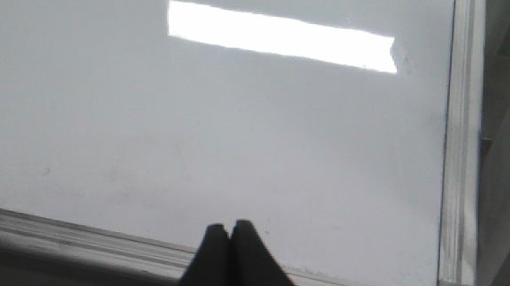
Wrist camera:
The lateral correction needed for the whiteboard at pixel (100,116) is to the left.
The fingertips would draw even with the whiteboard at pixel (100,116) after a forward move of 15 centimetres.
